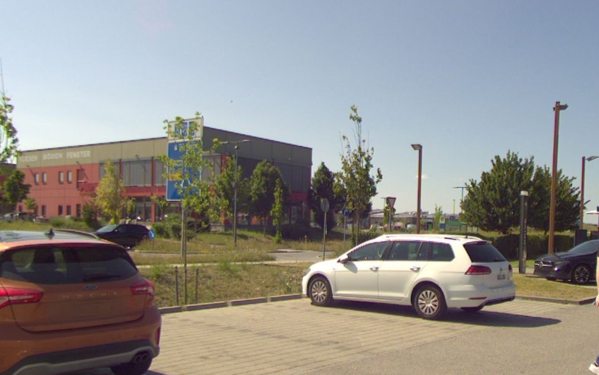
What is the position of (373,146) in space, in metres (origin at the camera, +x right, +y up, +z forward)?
(2.90, 1.50, 23.12)

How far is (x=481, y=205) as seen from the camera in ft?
121

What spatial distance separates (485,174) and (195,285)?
940 inches

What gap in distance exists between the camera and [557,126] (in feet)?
68.2

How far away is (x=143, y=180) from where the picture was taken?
78.2 m

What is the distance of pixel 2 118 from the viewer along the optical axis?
533 inches

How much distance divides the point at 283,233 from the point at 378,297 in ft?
184

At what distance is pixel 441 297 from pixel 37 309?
7054mm

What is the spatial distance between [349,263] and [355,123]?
39.3ft

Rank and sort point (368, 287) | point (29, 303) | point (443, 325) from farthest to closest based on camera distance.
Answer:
point (368, 287) → point (443, 325) → point (29, 303)

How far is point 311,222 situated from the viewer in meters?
70.7

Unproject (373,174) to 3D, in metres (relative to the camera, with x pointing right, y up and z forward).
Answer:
(2.89, 0.47, 23.05)

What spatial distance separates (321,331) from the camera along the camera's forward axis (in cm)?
887

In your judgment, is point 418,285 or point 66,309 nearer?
point 66,309

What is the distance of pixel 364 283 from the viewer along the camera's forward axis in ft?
37.3

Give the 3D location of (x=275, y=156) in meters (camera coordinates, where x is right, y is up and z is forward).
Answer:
(-2.93, 3.75, 76.95)

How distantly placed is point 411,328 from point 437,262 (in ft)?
5.34

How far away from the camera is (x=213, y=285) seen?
2053 cm

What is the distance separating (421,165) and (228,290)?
14.6m

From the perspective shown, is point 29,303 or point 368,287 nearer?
point 29,303

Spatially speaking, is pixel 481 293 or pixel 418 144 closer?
pixel 481 293

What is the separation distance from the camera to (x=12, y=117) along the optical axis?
536 inches

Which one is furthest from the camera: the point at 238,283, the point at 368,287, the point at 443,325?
the point at 238,283
